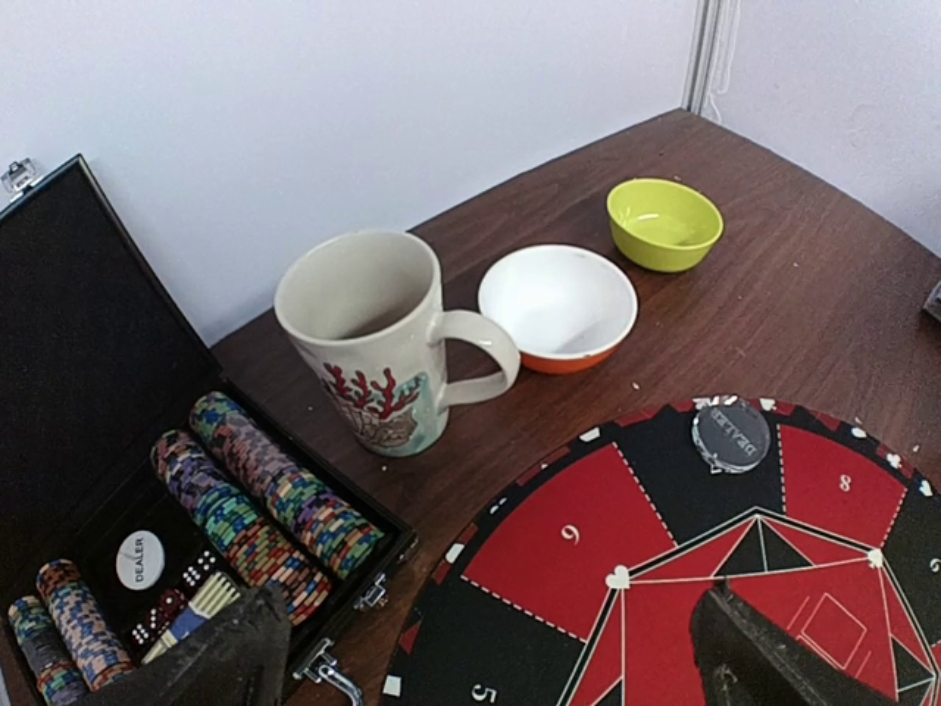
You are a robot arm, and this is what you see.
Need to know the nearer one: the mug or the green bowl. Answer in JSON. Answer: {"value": "mug"}
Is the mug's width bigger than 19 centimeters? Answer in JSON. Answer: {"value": false}
